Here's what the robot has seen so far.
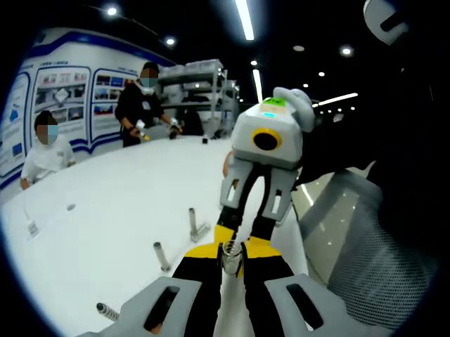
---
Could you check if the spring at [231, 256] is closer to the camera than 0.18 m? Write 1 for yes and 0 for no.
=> 1
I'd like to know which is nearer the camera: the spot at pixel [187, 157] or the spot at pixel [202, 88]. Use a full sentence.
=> In the comparison between the spot at pixel [187, 157] and the spot at pixel [202, 88], the closer to the camera is the spot at pixel [187, 157].
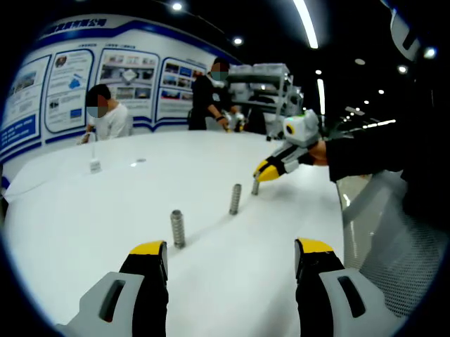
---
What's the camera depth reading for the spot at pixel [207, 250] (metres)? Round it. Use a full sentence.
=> Measured from the camera, the spot at pixel [207, 250] is 0.2 m away.
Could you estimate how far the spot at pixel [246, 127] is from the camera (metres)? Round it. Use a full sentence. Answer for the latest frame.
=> From the lens, the spot at pixel [246, 127] is about 2.5 m away.
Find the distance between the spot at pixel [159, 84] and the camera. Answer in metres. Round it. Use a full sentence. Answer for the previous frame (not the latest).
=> The depth of the spot at pixel [159, 84] is 2.5 m.
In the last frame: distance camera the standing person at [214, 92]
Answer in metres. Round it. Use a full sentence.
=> Measured from the camera, the standing person at [214, 92] is 1.5 m away.
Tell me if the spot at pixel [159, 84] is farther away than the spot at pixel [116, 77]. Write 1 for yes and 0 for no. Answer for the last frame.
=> 1
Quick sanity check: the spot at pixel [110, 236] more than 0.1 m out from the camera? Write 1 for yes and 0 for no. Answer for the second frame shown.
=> 1
